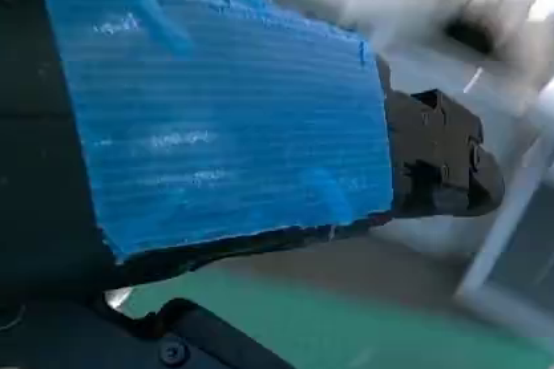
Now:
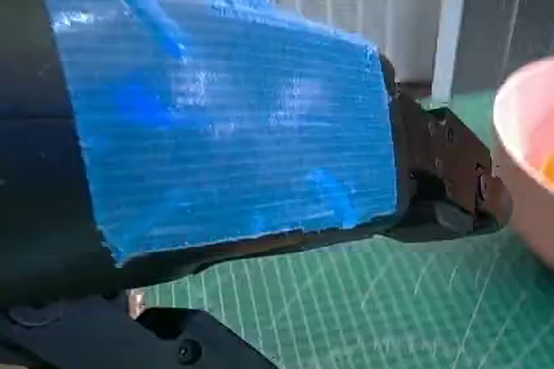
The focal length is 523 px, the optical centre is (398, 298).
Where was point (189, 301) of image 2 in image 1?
out of view
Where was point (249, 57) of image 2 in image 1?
on the gripper
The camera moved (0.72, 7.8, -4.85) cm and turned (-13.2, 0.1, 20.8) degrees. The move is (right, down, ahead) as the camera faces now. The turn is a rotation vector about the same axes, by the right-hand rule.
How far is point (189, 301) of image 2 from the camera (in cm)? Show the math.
In image 1: out of view, so can't triangulate
Depth ≈ 33.4 cm
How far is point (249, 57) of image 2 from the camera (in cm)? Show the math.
In image 1: it moves with the camera, so can't triangulate
Depth ≈ 6.2 cm
